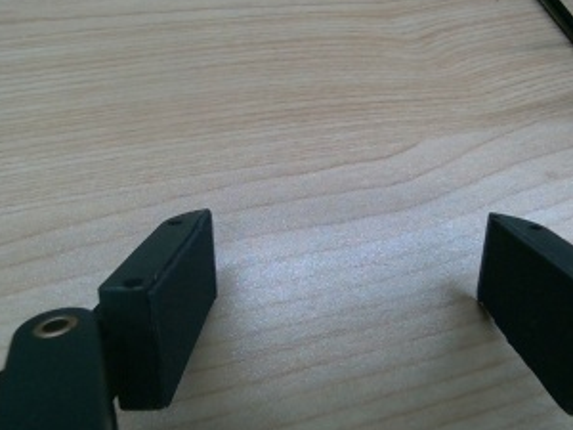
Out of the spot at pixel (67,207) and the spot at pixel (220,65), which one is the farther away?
The spot at pixel (220,65).
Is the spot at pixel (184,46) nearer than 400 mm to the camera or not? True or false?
True.
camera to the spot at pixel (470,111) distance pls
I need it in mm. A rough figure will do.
136 mm.
